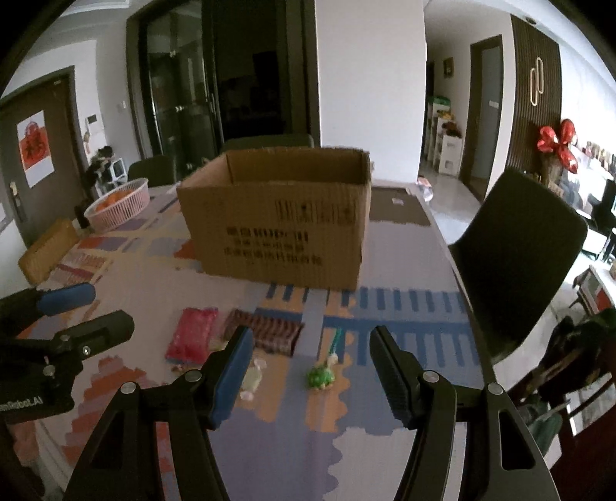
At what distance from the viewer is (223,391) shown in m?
0.072

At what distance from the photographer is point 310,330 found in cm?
27.0

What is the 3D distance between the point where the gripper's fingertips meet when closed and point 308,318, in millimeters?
159

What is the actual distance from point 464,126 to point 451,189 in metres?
1.076

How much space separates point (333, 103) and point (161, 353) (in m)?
1.378

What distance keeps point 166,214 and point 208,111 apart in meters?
1.309

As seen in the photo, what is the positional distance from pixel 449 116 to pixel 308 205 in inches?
153.47

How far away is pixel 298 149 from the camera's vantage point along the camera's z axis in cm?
33.3

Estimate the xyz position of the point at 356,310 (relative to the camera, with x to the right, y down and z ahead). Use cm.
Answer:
(5.6, 5.6, 29.0)

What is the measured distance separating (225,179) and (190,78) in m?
1.635

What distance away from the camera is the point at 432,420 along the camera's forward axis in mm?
53

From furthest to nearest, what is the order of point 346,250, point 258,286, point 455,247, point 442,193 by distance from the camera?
point 442,193, point 455,247, point 258,286, point 346,250

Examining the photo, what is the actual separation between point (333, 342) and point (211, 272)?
0.214 meters

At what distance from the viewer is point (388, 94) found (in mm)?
1013

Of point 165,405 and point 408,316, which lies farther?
point 408,316

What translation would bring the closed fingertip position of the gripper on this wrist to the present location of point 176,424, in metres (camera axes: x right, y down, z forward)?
(-0.041, 0.011, -0.079)

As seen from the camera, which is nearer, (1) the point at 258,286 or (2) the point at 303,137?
(1) the point at 258,286

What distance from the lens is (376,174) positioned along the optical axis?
1.345 meters

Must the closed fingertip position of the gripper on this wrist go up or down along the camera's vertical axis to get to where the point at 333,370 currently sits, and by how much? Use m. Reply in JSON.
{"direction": "down", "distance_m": 0.072}

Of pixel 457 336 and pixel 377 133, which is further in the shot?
pixel 377 133

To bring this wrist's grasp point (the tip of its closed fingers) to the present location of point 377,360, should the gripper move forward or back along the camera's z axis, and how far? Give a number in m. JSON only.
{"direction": "back", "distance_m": 0.030}

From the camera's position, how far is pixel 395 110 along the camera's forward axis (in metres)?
1.067

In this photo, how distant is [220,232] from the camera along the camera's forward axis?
0.284 m

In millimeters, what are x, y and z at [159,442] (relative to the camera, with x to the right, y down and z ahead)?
(-157, 183, 155)

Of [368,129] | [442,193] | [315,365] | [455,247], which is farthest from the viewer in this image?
[442,193]

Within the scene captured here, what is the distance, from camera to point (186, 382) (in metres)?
0.069

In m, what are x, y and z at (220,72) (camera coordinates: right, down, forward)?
(-0.642, -1.356, 1.164)
